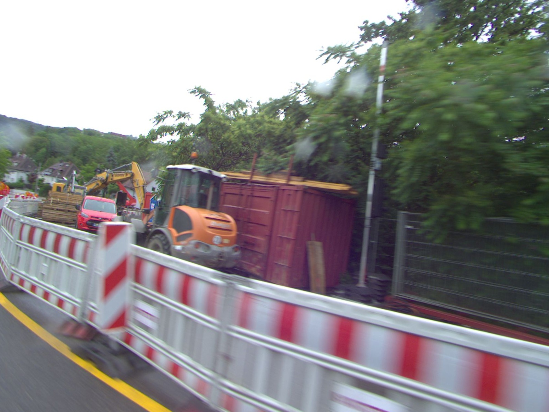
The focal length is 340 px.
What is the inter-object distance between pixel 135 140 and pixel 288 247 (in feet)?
32.1

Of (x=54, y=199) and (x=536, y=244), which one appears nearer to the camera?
(x=536, y=244)

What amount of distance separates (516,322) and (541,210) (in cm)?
196

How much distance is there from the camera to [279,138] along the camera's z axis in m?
11.3

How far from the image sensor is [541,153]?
20.1 feet

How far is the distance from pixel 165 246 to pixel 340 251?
170 inches

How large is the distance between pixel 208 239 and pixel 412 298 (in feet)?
15.0

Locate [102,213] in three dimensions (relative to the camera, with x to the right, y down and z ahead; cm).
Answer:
(-815, 34, 1574)

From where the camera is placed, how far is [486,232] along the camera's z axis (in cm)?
673

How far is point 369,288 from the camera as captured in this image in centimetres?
774

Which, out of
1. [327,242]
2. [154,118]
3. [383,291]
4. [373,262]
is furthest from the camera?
[154,118]

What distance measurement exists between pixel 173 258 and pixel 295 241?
2.74 m

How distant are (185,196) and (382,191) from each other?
4.70m

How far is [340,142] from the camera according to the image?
7.86 metres

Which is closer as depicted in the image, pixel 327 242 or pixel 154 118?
pixel 327 242

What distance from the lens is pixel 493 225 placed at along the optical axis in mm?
6944

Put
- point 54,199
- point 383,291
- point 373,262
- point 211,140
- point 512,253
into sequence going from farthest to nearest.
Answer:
point 54,199 > point 211,140 > point 373,262 > point 383,291 > point 512,253

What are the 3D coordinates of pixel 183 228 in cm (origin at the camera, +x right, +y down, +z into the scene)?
(-203, 47, 747)

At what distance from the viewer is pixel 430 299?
7.31 m

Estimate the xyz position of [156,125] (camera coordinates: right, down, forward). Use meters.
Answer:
(-4.60, -3.00, 13.13)

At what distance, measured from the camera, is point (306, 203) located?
770 cm

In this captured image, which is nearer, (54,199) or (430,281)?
(430,281)

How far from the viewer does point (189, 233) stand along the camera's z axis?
734cm
